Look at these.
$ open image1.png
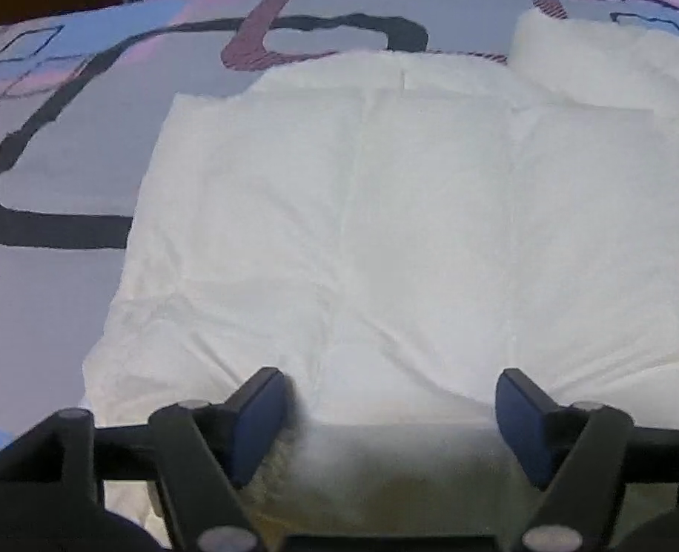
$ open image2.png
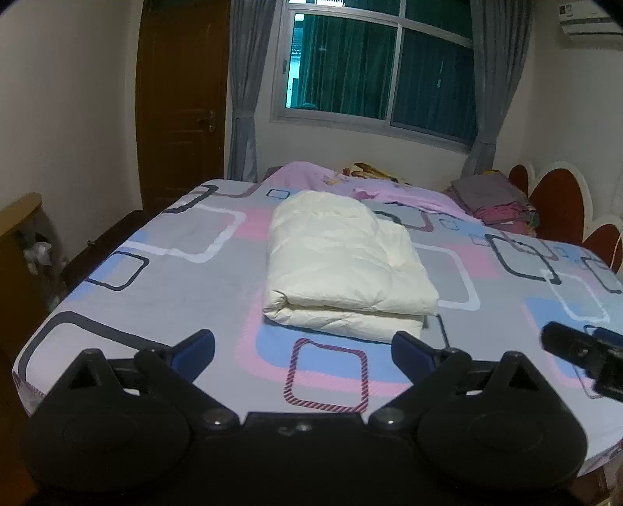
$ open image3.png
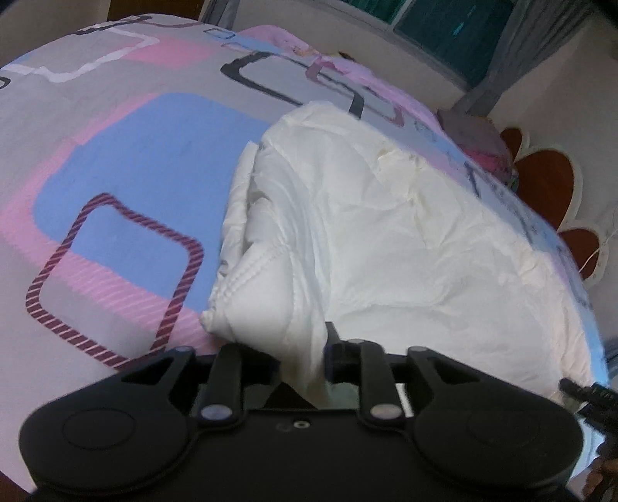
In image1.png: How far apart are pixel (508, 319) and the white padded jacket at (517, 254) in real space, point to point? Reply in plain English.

Looks like 24mm.

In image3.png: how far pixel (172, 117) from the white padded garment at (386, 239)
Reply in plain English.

254mm or so.

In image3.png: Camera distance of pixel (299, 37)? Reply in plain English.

Roughly 1415mm from the viewpoint.

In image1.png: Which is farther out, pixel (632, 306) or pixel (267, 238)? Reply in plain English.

Pixel (267, 238) is more distant.

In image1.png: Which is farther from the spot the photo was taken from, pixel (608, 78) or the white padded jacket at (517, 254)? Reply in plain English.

That's pixel (608, 78).

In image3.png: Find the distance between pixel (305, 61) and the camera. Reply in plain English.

Approximately 571mm.

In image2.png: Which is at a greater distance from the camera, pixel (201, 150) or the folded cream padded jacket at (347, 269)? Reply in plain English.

Pixel (201, 150) is more distant.

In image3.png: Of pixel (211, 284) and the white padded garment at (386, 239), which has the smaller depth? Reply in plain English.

Pixel (211, 284) is nearer the lens.

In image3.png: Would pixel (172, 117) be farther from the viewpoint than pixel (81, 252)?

Yes

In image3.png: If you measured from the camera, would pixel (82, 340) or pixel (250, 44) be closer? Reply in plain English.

Should be pixel (82, 340).

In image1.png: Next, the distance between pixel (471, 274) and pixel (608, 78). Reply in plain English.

Roughly 146mm.

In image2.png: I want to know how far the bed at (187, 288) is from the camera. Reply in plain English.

Approximately 452mm.

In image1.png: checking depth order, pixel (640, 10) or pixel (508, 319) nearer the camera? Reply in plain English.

The closer one is pixel (508, 319).

